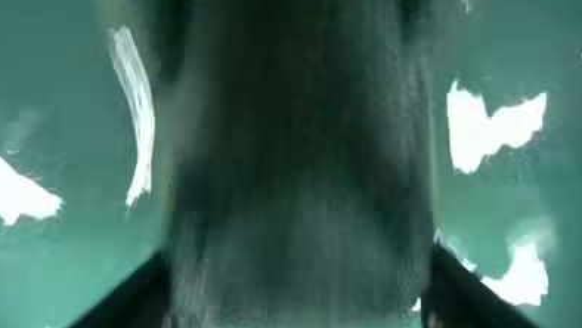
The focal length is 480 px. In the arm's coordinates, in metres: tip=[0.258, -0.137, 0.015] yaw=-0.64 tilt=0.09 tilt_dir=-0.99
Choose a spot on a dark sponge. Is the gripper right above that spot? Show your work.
Dark sponge: pixel (303, 99)
Going straight down, the gripper lands at: (299, 270)
Gap right in the image ≈ 0.001 m
Gap up in the image ≈ 0.036 m
Image right, in the arm's axes = (cos(yaw), sin(yaw)) = (cos(-0.64), sin(-0.64)) = (0.802, -0.597)
Image up, in the arm's axes = (-sin(yaw), cos(yaw)) = (0.597, 0.802)
Move = gap right × image right + gap up × image up = 0.001 × (0.802, -0.597) + 0.036 × (0.597, 0.802) = (0.022, 0.028) m
Goal = tip + move = (0.258, -0.137) + (0.022, 0.028) = (0.280, -0.109) m
Length of the move = √(0.022² + 0.028²) = 0.036 m
Lined up (within 0.02 m)? 0.036 ≥ 0.02, so no
